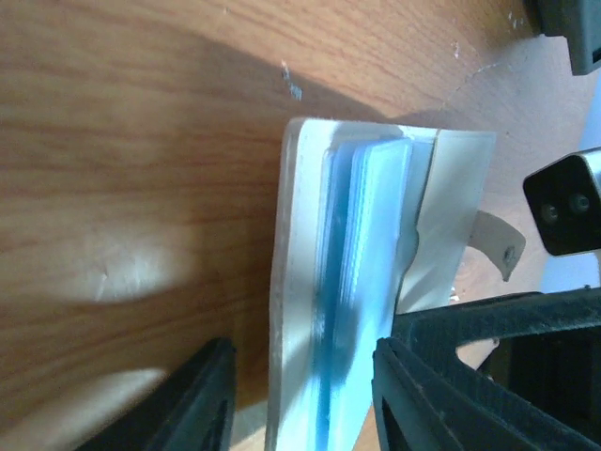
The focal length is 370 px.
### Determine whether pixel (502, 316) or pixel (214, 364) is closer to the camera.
pixel (214, 364)

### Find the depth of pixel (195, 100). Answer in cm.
about 7.4 cm

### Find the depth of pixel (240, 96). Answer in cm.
about 8.2 cm

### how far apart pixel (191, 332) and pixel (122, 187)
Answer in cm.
about 3.9 cm

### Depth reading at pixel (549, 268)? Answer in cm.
about 63.2 cm

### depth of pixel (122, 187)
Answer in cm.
about 6.8 cm

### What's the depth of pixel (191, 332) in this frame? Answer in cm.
about 8.7 cm

